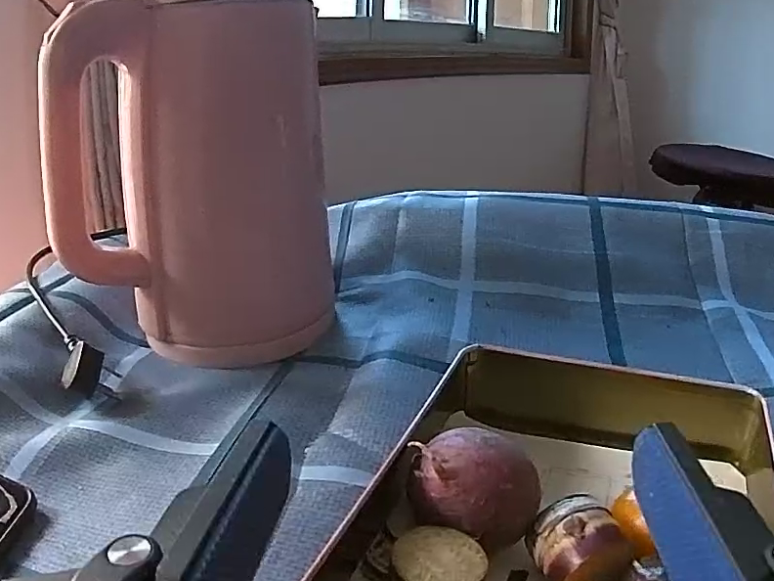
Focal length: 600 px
Would it be a mistake to say the fruit at (476, 478) is bigger than the kettle? Return JSON. Answer: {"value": "yes"}
To move the view from the fruit at (476, 478) over to the kettle, should the frame pan left or right? Return JSON. Answer: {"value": "left"}
Seen from behind a backlit sign showing this photo, does the kettle appear to the right or left of the fruit at (476, 478)? Return JSON. Answer: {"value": "right"}
Suppose a haze effect is added that grows stronger toward the top of the picture; which of the kettle or the fruit at (476, 478) looks hazier? Return JSON. Answer: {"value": "the kettle"}
Which of the fruit at (476, 478) or the kettle would leave less free room in a box after being packed? Return JSON. Answer: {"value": "the kettle"}
